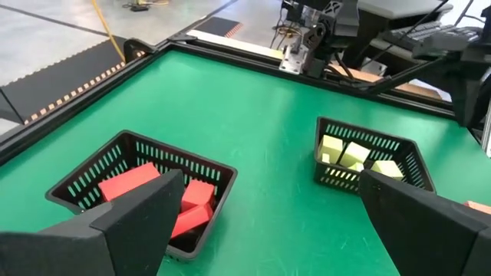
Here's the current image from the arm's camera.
Relative to the pale yellow cube near (386, 167), is the camera's pointing error a leftward one?
(A) no
(B) yes
Answer: (B) yes
Should a centred tool travel away from or towards the left side of the frame to grab the yellow block near (331, 144)?
(A) away from
(B) towards
Answer: (A) away from
If a tool sits on the right side of the salmon-orange bar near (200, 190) in the camera's view and pushes it sideways, will the salmon-orange bar move away from the gripper?
(A) yes
(B) no
Answer: (A) yes
Suppose someone exchanges the positions of the yellow block near (331, 144) and the salmon-orange bar; where would the yellow block near (331, 144) sit relative to the salmon-orange bar in the photo, right or left?
(A) right
(B) left
Answer: (B) left
Is the red block near (118, 185)'s pixel column index in the image lower than the pale yellow cube near (386, 167)'s?
(A) yes
(B) no
Answer: (A) yes
If a plan requires the red block near (118, 185) to be left of the gripper in the camera view, is that requirement met?
(A) yes
(B) no
Answer: (A) yes
